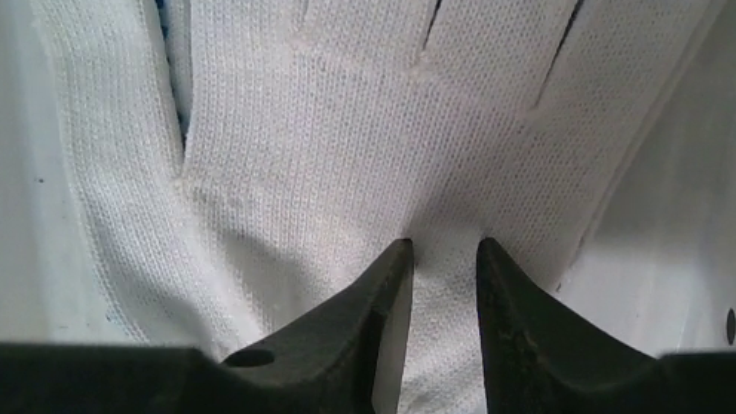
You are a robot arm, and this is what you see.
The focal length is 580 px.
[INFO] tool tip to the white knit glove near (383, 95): 0.044 m.
